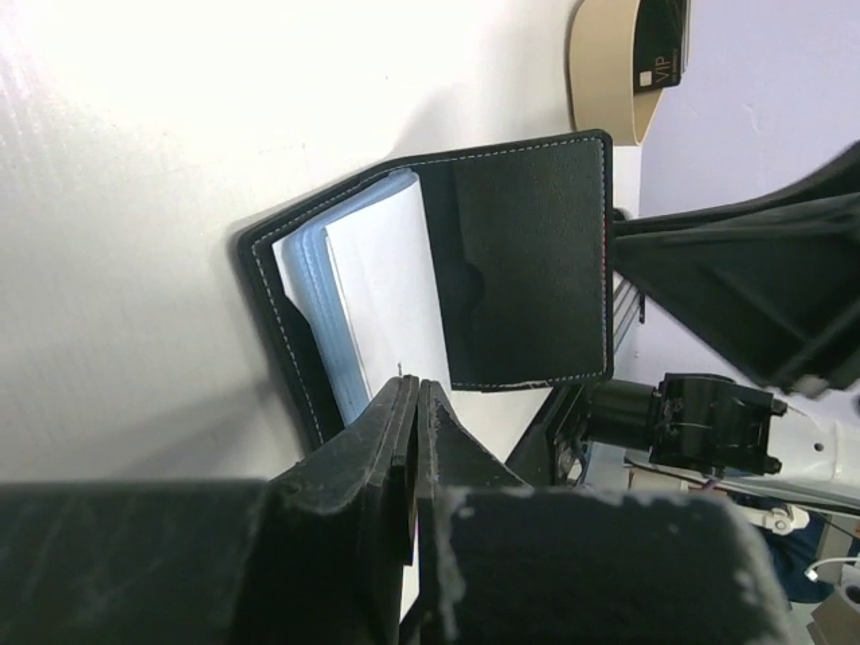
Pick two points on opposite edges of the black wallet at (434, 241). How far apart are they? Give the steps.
True size ≈ 10.0 cm
Edge pixels: (414, 156), (470, 389)
Size in the image = sqrt((470 - 414)^2 + (389 - 156)^2) = 240 px
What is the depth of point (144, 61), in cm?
11.6
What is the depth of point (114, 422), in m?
0.120
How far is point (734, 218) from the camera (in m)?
0.204
